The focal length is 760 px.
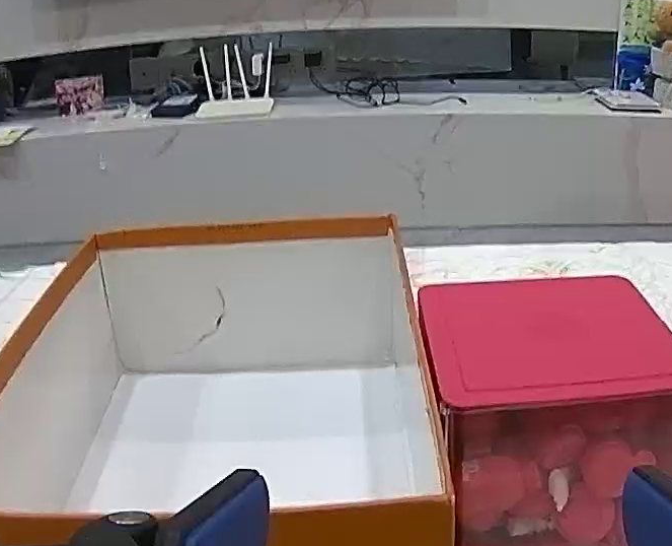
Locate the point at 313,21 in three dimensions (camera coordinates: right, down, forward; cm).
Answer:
(-7.3, -68.4, 200.3)

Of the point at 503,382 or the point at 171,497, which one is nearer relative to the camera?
the point at 503,382

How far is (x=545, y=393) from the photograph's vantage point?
1.000 ft

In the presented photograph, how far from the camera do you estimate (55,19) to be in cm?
201.5

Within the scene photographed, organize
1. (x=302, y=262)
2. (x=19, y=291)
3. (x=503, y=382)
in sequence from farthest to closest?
(x=19, y=291), (x=302, y=262), (x=503, y=382)

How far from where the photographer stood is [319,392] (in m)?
0.52

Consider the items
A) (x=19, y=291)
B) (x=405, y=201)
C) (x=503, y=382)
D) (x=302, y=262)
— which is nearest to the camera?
(x=503, y=382)

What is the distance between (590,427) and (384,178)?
162.9 cm

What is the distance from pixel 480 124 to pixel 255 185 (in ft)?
1.93

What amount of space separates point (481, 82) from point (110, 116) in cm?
103.9

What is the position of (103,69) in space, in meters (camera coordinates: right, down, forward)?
(-0.690, -0.591, 2.103)

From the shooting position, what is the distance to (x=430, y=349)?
0.35m

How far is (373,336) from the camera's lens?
1.786 feet

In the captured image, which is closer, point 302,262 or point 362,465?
point 362,465

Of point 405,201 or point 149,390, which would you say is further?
point 405,201

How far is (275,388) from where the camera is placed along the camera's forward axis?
533 millimetres

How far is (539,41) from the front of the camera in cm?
201.2

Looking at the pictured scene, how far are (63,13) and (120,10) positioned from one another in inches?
7.01

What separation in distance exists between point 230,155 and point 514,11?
0.86 m

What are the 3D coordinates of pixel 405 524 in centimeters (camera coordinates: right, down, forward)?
(2.3, 8.7, 25.3)

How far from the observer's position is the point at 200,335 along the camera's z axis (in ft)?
1.79

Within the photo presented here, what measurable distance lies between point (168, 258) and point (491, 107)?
1.53 meters

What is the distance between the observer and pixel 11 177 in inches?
76.89
